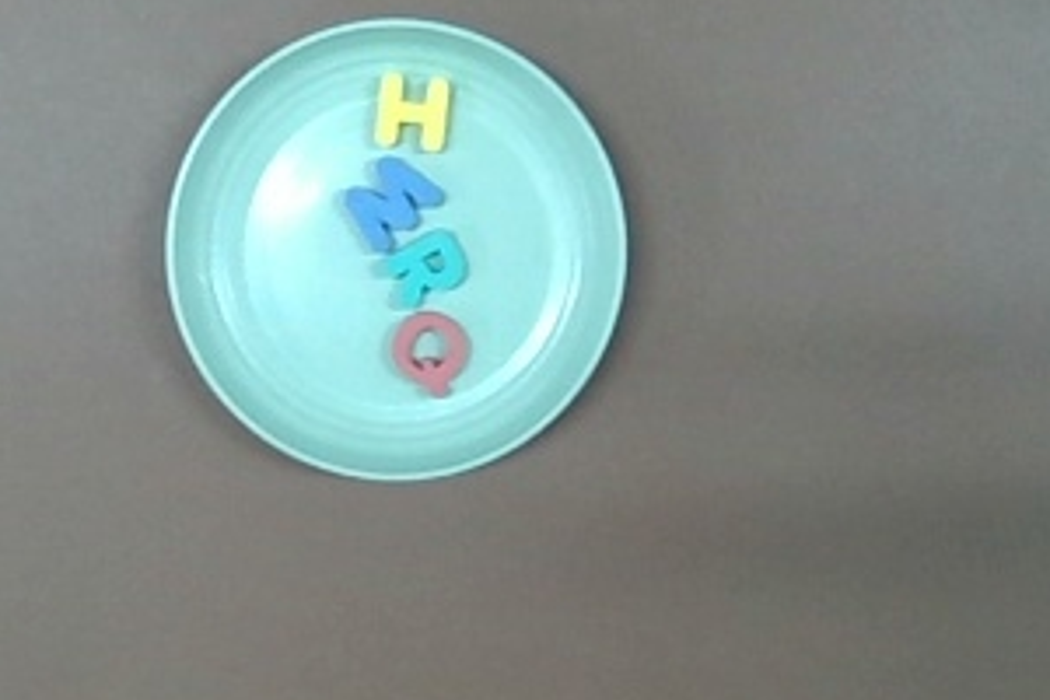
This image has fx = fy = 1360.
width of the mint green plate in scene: 0.198 m
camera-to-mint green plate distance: 0.611 m
